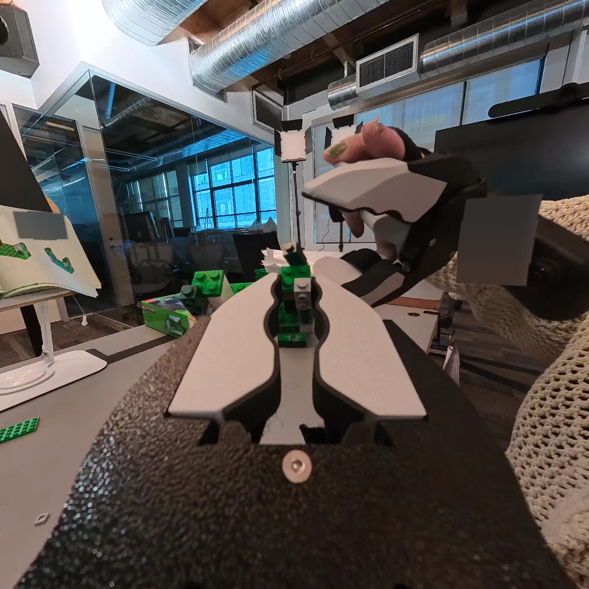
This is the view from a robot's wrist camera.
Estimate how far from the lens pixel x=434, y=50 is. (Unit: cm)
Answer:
265.1 cm
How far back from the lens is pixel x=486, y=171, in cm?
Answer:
223.4 cm
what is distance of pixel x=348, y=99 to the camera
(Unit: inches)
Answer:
128.8 in
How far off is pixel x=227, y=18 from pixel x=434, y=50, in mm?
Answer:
2410 mm
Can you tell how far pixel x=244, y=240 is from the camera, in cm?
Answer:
168.9 cm
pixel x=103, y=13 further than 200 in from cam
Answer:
Nope
